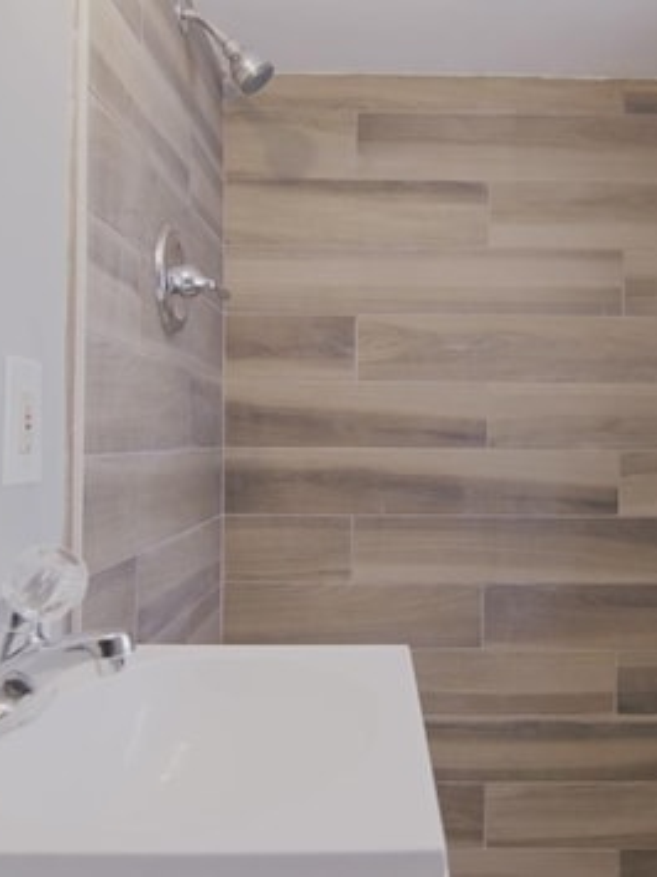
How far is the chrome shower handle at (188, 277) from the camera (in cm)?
131.3
